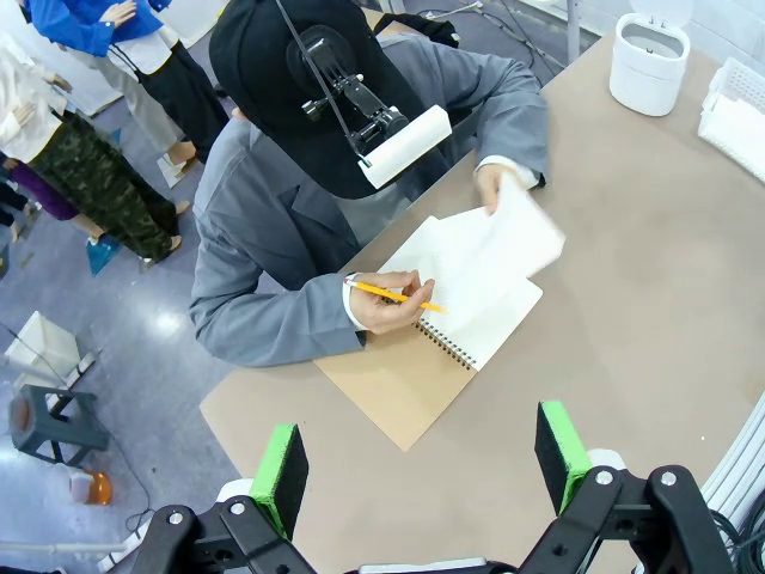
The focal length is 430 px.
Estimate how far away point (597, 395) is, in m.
0.491
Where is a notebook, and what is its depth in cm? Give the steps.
Pixel: (408, 376)
Edges: (355, 403), (535, 202)
Apparent size = √((535 - 355)² + (403 - 202)²) = 270 px
Physical size ≈ 35.3 cm
Distance = focal length · physical size / apparent size = 430 · 35.3 / 270 = 56.2 cm
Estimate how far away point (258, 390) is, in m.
0.616
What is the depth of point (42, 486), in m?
1.688
